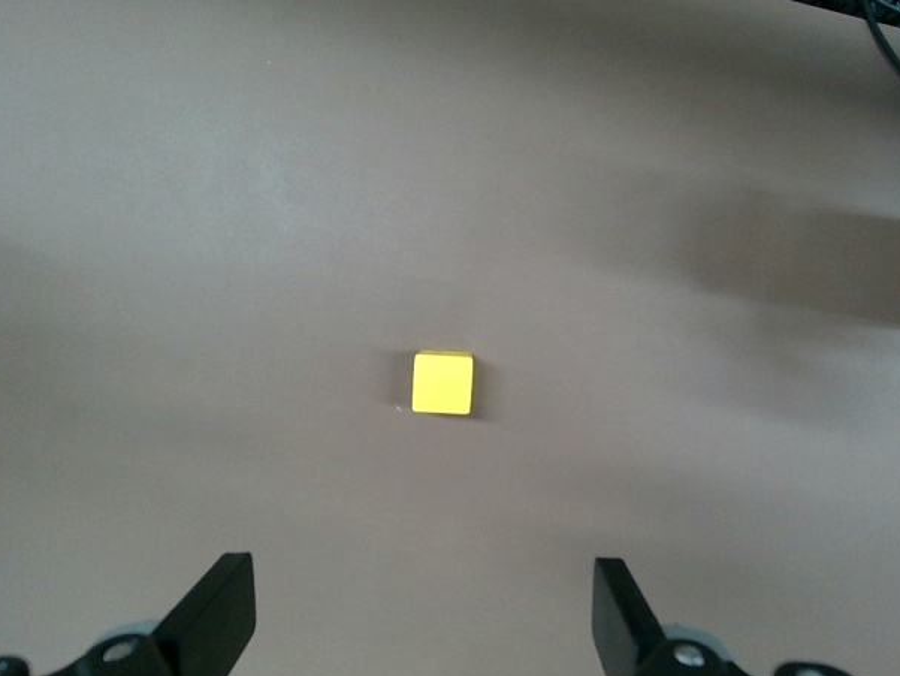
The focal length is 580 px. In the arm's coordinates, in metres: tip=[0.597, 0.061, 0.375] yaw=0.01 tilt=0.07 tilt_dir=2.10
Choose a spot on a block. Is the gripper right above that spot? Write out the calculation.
Block: pixel (443, 383)
Going straight down, the gripper lands at: (463, 412)
Error right in the image ≈ -0.017 m
Error up in the image ≈ 0.024 m
Image right, in the arm's axes = (cos(yaw), sin(yaw)) = (cos(0.01), sin(0.01)) = (1.000, 0.010)
Image up, in the arm's axes = (-sin(yaw), cos(yaw)) = (-0.010, 1.000)
Move = error right * image right + error up * image up = -0.017 * (1.000, 0.010) + 0.024 * (-0.010, 1.000) = (-0.017, 0.024) m
New position = tip + move = (0.597, 0.061) + (-0.017, 0.024) = (0.580, 0.085) m
Distance to move = sqrt((-0.017)^2 + 0.024^2) = 0.029 m
Lined up (within 0.02 m)? 0.029 >= 0.02, so no
